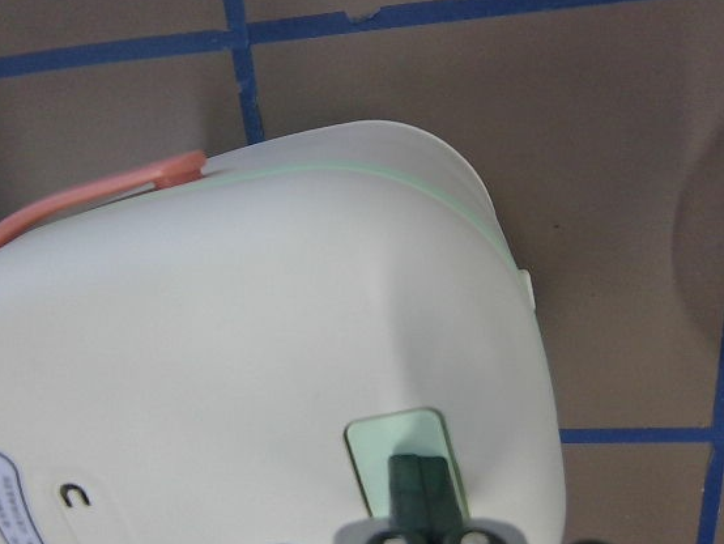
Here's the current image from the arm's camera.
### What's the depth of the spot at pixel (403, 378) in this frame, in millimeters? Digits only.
144

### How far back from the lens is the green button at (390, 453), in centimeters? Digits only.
15.0

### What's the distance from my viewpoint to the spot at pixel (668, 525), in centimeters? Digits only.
36.5

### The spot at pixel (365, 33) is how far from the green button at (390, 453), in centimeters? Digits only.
21.0

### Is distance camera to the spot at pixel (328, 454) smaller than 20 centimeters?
yes

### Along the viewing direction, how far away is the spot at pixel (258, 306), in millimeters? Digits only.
143

